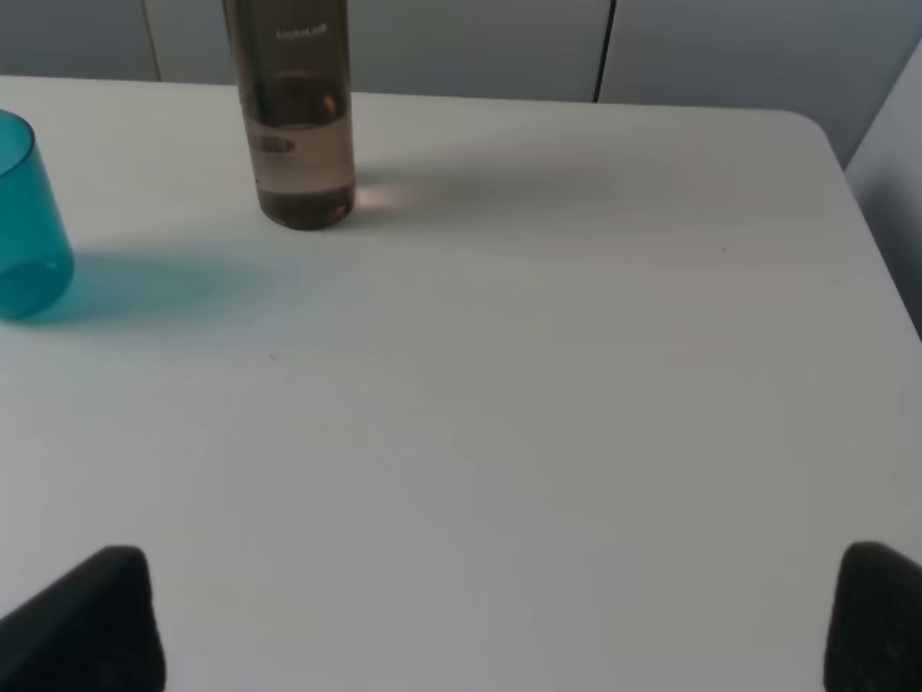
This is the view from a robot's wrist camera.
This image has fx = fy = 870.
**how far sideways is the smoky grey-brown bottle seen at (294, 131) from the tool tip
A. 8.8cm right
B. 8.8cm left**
B.

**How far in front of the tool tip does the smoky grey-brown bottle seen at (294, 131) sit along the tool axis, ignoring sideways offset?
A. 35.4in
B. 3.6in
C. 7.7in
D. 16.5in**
D.

